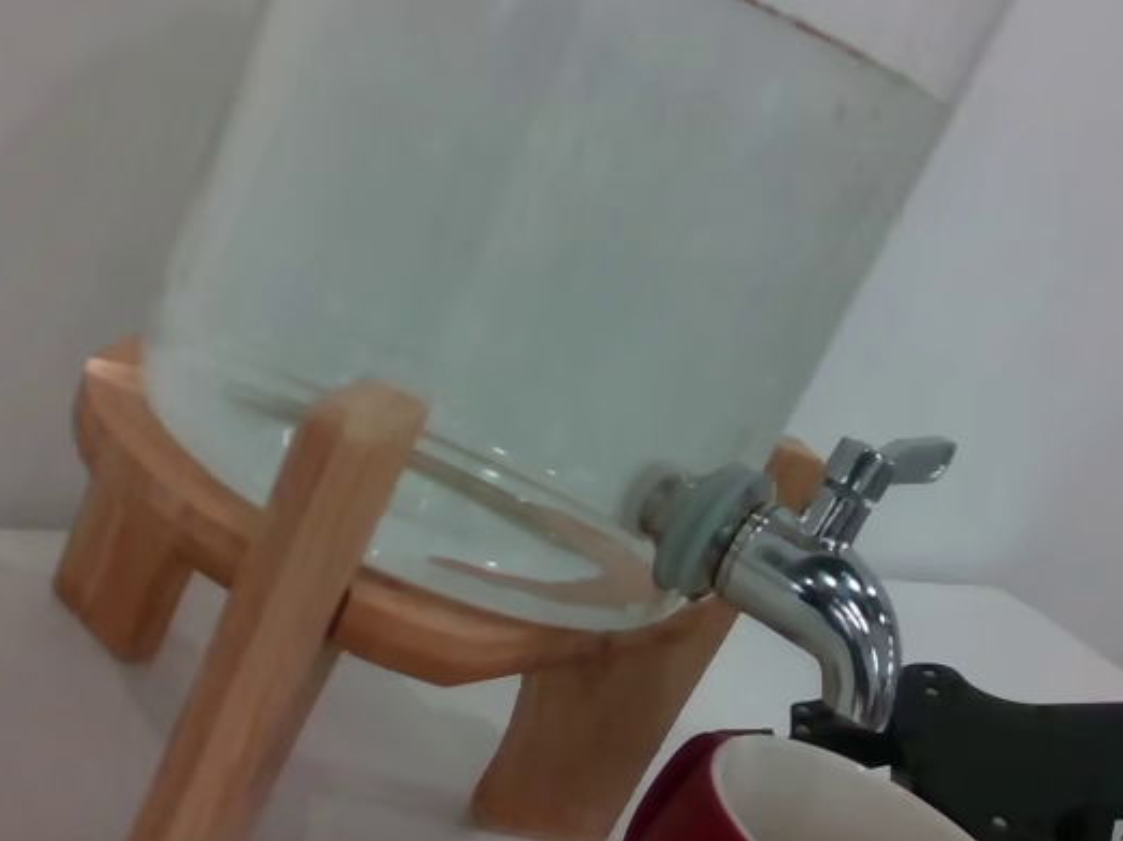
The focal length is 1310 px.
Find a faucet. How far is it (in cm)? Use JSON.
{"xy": [809, 579], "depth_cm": 26.5}
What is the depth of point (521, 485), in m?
0.283
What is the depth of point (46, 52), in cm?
35.6
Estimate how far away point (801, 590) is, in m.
0.264
